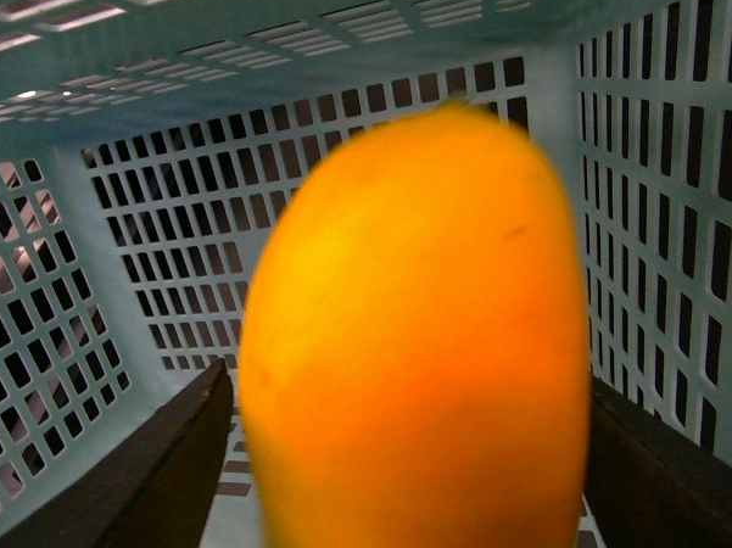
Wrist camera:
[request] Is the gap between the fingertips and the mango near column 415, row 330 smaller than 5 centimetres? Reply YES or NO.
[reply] YES
